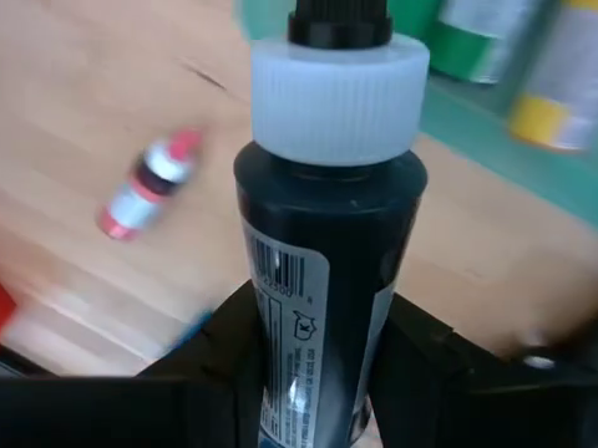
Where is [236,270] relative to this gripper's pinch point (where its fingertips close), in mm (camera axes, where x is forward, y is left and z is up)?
(223, 56, -19)

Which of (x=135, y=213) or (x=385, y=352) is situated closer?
(x=385, y=352)

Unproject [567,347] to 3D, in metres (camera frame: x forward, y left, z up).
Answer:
(0.275, -0.177, -0.082)

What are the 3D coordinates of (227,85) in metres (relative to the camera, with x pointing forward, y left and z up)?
(0.257, 0.046, 0.089)

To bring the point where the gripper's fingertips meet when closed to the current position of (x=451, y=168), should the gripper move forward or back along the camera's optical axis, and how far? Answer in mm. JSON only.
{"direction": "forward", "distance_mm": 135}

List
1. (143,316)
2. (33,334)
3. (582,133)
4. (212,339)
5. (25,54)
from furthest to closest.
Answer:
(33,334)
(143,316)
(25,54)
(582,133)
(212,339)

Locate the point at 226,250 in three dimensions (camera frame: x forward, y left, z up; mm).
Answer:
(326, 60, -22)

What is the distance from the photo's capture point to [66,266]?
1.306 ft

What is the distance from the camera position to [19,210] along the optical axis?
0.377m

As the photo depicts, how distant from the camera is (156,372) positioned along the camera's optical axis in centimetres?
5.7

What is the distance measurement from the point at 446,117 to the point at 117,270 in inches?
12.38

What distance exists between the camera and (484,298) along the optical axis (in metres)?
0.281

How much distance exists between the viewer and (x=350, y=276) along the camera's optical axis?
0.067 m

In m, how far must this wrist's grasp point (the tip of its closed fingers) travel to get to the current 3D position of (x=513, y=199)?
0.185

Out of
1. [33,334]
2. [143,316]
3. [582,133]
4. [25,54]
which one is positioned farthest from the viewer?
[33,334]

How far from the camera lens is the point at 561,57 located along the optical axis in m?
0.178

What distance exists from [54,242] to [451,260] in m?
0.362

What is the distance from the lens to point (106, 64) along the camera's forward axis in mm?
273

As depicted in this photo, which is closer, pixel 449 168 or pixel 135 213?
pixel 449 168

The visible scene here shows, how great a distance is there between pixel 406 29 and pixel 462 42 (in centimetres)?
3.8

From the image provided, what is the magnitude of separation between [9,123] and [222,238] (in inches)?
8.19

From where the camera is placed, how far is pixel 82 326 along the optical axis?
1.455ft

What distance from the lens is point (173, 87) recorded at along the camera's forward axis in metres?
0.268

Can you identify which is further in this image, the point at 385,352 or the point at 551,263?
the point at 551,263

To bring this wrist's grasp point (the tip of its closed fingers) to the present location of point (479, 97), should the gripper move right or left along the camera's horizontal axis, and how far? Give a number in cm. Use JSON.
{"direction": "right", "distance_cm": 9.3}

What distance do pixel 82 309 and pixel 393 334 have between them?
0.439 meters

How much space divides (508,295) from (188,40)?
26.6cm
